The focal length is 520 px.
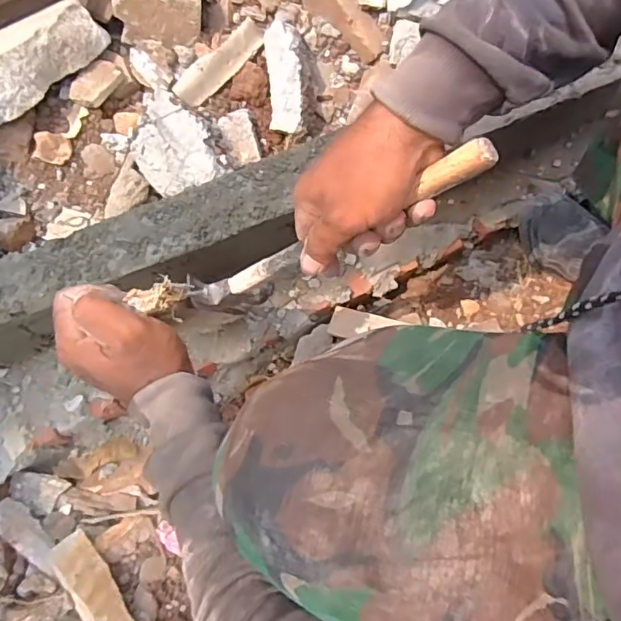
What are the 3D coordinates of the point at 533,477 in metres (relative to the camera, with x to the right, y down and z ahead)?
(0.117, 0.087, 0.281)

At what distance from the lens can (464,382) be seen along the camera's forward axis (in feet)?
0.995

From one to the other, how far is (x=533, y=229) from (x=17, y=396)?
776 mm

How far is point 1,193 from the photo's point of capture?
83.7 cm

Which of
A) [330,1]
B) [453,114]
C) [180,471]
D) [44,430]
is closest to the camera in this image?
[453,114]

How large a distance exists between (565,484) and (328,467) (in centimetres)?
13.3

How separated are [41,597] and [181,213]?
1.675 feet

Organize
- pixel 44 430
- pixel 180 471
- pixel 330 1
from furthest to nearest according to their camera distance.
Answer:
pixel 330 1 → pixel 44 430 → pixel 180 471

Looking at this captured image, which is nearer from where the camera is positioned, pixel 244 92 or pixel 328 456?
pixel 328 456

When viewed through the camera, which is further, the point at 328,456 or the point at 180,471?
the point at 180,471

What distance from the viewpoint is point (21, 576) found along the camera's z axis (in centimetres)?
68.9

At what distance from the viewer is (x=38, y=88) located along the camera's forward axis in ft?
2.513

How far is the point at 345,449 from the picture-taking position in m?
0.259

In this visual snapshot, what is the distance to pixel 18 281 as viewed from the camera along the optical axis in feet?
1.922

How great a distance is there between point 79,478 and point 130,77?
0.627m

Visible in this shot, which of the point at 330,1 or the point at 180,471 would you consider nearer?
the point at 180,471

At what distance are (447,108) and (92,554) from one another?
26.87 inches

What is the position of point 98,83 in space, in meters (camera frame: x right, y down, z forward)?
(-0.343, -0.367, 0.802)

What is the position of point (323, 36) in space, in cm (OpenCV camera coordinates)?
(2.3, -46.9, 85.3)

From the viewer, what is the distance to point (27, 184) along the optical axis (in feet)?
2.705

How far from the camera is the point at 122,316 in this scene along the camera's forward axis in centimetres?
36.9

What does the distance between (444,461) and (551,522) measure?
6.6 centimetres

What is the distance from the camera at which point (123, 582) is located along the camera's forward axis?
0.685m
